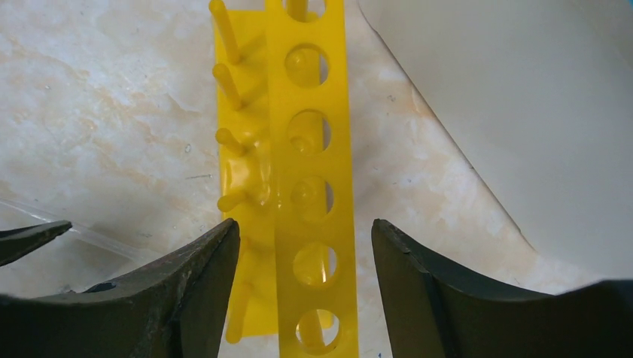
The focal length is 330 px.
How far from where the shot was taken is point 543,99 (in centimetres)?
15.1

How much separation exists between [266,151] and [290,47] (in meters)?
0.086

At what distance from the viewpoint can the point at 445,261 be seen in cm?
9.5

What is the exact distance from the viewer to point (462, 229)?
26.2cm

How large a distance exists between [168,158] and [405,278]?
0.639ft

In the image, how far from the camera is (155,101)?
0.764ft

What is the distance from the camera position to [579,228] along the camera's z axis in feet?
0.643

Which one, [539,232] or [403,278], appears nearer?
[403,278]

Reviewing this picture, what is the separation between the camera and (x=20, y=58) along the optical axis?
0.727 ft

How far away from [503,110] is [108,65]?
0.854 feet

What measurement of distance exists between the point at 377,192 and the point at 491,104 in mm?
101

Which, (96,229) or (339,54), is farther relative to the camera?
(96,229)

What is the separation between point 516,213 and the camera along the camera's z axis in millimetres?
248

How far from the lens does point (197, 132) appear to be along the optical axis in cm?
23.6

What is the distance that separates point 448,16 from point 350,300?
0.506 ft

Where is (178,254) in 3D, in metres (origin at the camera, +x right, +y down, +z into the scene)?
(-0.043, 0.023, 0.100)

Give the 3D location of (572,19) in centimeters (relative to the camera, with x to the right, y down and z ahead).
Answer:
(9.1, -5.7, 11.5)

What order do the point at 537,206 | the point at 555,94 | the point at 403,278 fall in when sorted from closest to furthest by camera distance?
the point at 403,278 < the point at 555,94 < the point at 537,206

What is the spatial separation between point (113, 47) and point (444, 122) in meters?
0.249

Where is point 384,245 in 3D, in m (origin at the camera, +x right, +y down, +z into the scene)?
(0.026, 0.026, 0.127)

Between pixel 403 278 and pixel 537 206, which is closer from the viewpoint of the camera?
pixel 403 278

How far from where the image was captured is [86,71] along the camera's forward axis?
22.7 cm

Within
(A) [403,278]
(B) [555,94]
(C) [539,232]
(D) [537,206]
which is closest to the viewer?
(A) [403,278]
